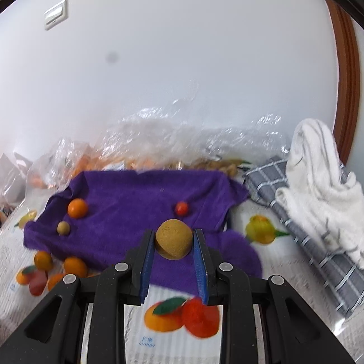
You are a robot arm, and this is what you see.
Q: how far away is the purple towel near (142, 201) from the camera in this shot
In centimeters, please. Return JSON.
A: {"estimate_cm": 31.2}
Q: how far away is the spot at (72, 64) from the camera in this shot
In centimeters, please. Return JSON.
A: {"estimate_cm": 31.6}
Q: how far away is the spot at (191, 322) from the camera in this shot
In centimeters, please. Return JSON.
A: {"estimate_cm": 13.9}
Q: how far away is the spot at (204, 134) from the camera in this shot
In centimeters, please. Return JSON.
A: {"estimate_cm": 32.5}
